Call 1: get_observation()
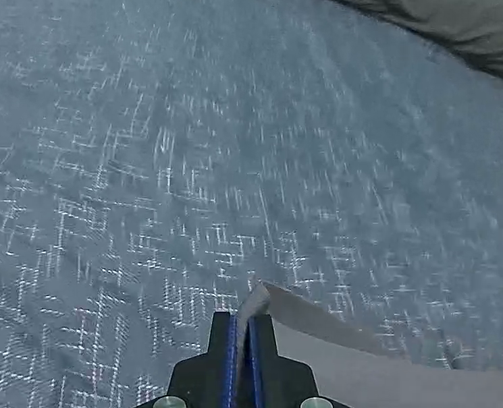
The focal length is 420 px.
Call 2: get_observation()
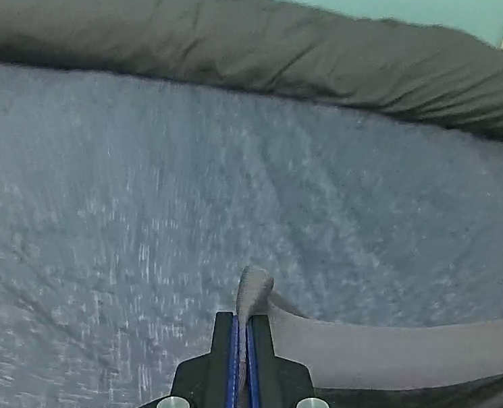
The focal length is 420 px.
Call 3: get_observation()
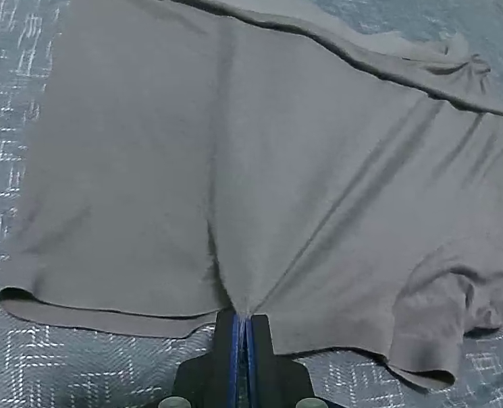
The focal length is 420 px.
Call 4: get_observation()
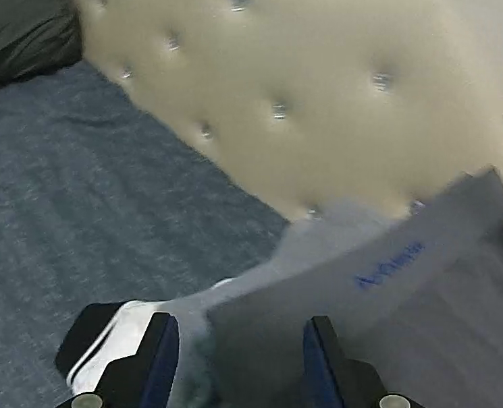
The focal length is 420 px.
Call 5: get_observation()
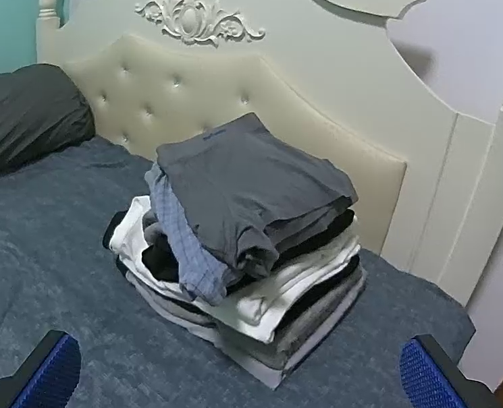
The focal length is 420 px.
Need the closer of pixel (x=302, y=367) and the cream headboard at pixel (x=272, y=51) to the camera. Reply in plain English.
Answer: Pixel (x=302, y=367), I think.
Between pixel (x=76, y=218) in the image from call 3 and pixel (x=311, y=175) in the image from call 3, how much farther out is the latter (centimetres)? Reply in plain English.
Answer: Close to 5.3 centimeters.
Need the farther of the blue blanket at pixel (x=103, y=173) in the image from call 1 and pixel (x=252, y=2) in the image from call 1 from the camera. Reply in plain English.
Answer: Pixel (x=252, y=2) in the image from call 1, it's more distant.
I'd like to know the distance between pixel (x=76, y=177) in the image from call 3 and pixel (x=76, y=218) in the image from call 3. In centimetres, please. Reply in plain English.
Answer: Roughly 1.9 centimeters.
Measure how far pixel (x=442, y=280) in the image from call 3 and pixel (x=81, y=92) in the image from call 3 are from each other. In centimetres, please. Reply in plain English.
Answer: 19.7 centimeters or so.
